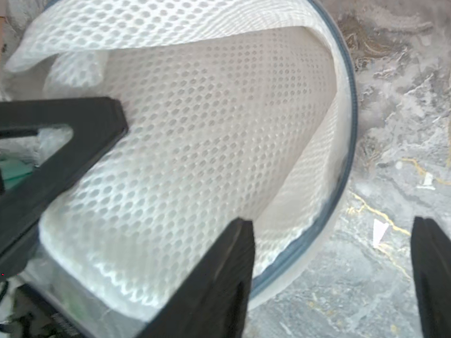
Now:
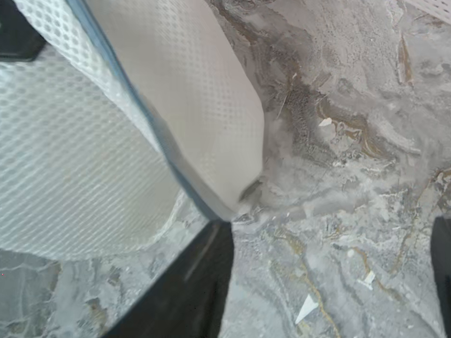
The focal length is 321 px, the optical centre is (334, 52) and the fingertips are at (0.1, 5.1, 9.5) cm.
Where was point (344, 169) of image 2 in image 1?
[356, 84]
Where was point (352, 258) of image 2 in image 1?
[402, 169]
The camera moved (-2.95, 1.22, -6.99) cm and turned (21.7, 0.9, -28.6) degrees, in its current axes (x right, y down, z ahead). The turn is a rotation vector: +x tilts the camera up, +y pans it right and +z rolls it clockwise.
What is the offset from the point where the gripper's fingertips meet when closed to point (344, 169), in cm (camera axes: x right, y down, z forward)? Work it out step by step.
In image 1: (356, 84)
Lens distortion: small, but non-square pixels can throw off triangulation
Depth by eye ≈ 27.7 cm
Right of the camera ≈ 0.9 cm
Down from the camera ≈ 9.4 cm
Offset = (right, down, depth) - fingertips = (0.9, 9.4, 27.7) - (0.1, 5.1, 9.5) = (0.8, 4.3, 18.2) cm
If I closed now, would that point be between the fingertips? no
